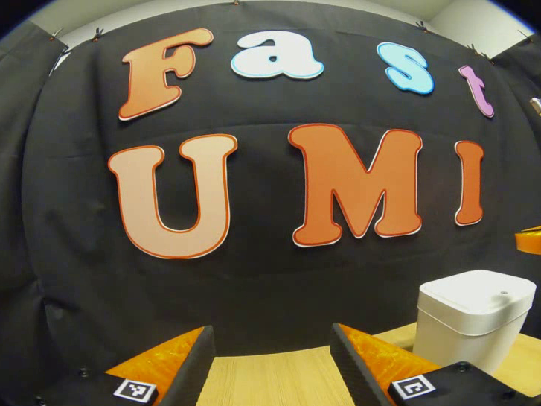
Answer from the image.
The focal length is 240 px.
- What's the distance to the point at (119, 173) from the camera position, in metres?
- 0.498 meters
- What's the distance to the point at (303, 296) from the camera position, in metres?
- 0.534 meters
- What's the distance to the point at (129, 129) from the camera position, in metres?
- 0.493 meters
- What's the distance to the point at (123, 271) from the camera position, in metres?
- 0.502 meters
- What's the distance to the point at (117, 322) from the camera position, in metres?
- 0.467 meters
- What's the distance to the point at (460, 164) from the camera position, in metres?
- 0.556 meters
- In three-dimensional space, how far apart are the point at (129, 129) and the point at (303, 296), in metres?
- 0.641 meters
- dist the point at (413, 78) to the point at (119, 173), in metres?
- 0.870 meters
